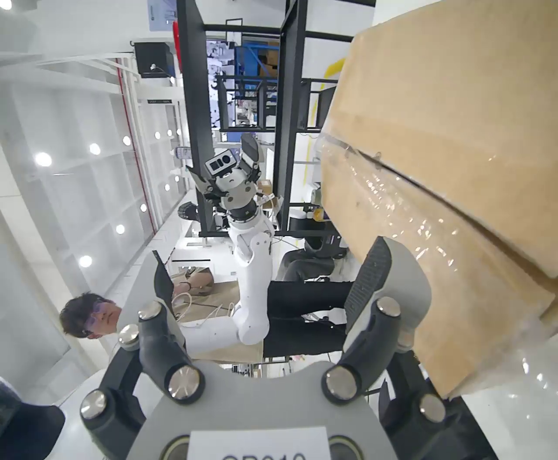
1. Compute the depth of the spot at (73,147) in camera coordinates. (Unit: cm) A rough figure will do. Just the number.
348
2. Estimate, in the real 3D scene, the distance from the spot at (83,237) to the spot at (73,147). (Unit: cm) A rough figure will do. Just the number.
161
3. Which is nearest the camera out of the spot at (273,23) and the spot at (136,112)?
spot at (273,23)
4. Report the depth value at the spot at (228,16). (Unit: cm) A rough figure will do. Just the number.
247
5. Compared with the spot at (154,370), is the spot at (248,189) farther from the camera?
Yes.
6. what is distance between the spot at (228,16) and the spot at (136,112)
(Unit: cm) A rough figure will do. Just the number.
291
